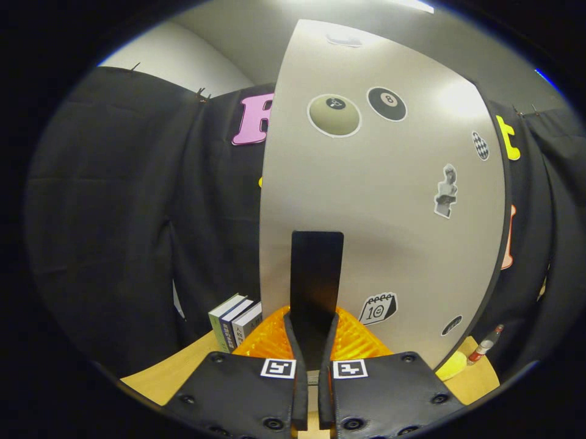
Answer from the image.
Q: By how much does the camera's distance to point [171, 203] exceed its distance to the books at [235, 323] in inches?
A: 18.6 inches
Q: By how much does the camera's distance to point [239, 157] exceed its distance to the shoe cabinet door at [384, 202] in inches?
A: 21.1 inches
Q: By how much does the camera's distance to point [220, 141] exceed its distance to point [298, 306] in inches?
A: 22.3 inches
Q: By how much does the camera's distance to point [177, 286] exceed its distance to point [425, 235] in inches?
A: 21.6 inches
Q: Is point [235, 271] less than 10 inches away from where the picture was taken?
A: no
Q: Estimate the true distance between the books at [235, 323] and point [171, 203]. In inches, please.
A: 26.5 inches
